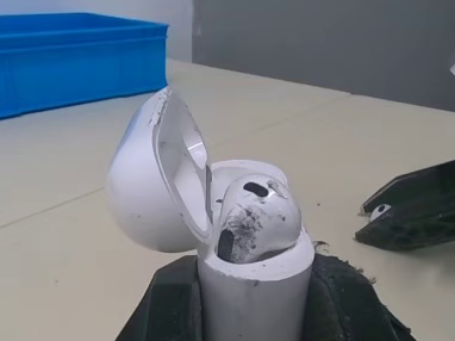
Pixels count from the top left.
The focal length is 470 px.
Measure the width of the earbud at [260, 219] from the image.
0.5 inches
